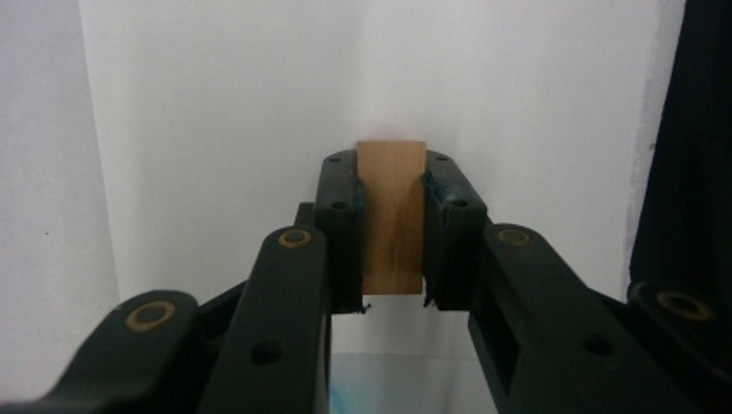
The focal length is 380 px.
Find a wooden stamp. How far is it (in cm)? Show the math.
Position in the image: (392, 216)
Opposite edges: (391, 142), (391, 294)
Size in the image = 294 − 142 = 152 px
True size ≈ 3.9 cm
Depth = focal length × true size / size in the image = 380 × 3.9 / 152 = 9.8 cm
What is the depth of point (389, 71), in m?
0.099
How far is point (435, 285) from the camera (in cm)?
8.7
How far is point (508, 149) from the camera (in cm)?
10.3
